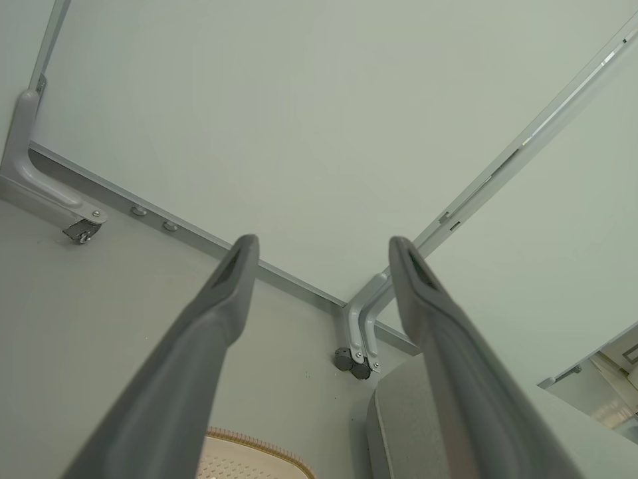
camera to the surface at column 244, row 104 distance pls 693 millimetres.
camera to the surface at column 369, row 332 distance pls 1019 millimetres.
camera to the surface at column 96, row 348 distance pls 564 millimetres.
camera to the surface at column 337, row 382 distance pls 877 millimetres.
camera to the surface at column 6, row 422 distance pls 421 millimetres.
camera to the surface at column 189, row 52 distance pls 626 millimetres.
